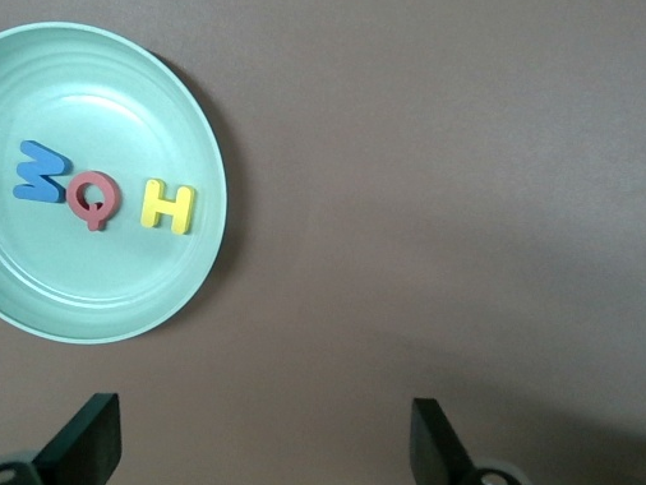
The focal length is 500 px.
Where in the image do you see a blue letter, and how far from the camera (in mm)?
(41,172), 310 mm

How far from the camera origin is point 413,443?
14.9cm

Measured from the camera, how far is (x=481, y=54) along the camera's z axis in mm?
300

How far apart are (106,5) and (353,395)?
0.999ft

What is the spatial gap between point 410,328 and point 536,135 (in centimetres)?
14.7

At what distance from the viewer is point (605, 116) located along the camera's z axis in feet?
1.008

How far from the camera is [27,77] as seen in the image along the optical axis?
0.990 ft

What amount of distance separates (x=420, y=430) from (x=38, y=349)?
31.8 centimetres

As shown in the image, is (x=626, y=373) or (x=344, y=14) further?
(x=626, y=373)

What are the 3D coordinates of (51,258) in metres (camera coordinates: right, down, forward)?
(-0.187, 0.011, 0.331)

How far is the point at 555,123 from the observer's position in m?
0.308

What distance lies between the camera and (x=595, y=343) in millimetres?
341

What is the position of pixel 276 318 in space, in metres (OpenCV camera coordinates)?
(-0.032, 0.052, 0.342)

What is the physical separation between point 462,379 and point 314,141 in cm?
19.2

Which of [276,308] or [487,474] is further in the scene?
[276,308]

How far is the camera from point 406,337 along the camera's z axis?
1.124 ft

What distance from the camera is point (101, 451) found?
5.27 inches

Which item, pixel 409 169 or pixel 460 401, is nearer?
pixel 409 169
